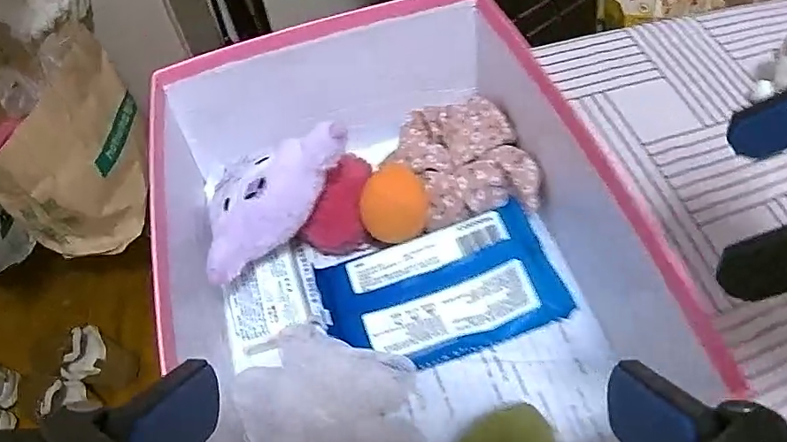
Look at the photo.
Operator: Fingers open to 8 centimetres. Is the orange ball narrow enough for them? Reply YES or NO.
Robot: YES
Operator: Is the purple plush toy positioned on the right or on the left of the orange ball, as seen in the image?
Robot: left
